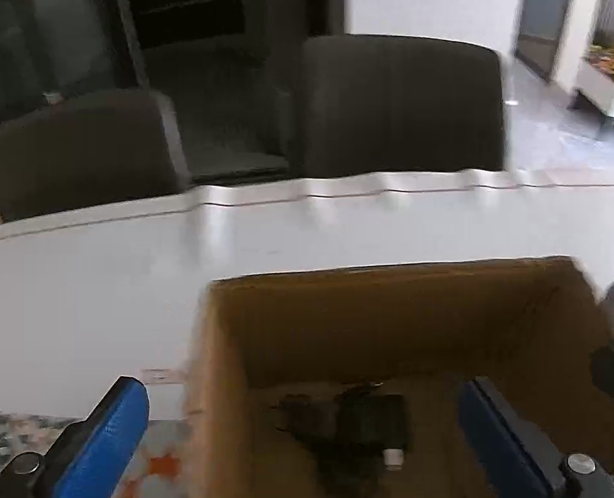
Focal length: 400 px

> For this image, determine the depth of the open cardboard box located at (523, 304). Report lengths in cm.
24.5cm.
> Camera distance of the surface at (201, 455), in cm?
16.0cm.
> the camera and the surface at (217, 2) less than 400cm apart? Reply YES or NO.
YES.
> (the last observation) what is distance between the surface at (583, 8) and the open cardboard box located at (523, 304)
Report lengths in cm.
270.0cm.
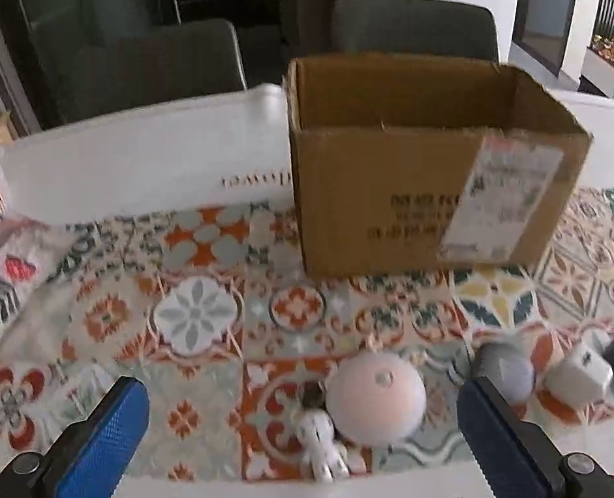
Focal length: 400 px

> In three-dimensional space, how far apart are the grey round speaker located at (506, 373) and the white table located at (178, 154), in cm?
47.3cm.
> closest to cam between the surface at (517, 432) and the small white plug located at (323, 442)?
The surface at (517, 432).
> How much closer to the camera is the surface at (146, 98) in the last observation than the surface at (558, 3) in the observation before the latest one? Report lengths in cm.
185.1cm.
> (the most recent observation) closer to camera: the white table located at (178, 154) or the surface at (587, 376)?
The surface at (587, 376).
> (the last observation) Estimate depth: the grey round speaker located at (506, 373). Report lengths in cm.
26.0cm.
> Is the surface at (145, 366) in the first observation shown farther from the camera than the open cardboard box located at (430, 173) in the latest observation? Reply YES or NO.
YES.
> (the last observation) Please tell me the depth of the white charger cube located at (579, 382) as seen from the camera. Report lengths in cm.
23.8cm.
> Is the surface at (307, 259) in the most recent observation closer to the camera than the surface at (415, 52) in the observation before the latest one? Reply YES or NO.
YES.
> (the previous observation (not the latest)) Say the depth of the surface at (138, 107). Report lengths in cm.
48.5cm.
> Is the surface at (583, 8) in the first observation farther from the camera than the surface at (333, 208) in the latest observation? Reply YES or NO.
YES.
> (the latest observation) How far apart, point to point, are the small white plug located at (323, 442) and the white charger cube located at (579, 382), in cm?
19.6cm.
